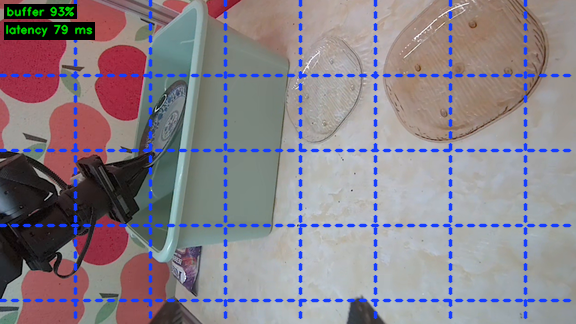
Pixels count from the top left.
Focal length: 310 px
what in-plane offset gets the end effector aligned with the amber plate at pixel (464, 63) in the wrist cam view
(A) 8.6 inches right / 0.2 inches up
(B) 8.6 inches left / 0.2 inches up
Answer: A
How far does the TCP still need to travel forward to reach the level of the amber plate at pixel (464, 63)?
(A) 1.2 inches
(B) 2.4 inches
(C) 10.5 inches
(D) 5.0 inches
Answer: C
